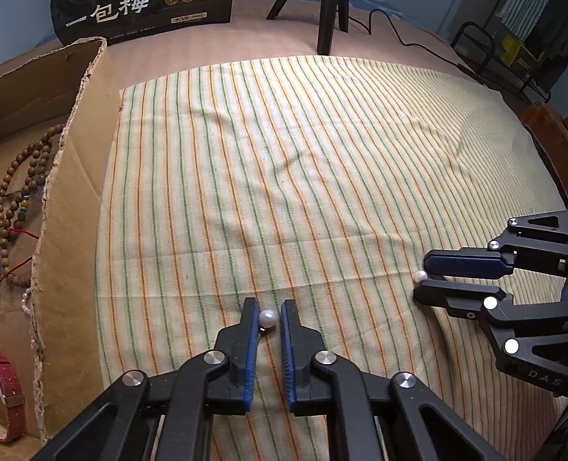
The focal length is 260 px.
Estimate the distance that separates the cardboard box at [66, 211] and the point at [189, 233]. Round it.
7 centimeters
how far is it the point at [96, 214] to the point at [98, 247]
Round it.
2 centimeters
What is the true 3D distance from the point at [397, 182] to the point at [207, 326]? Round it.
15 centimeters
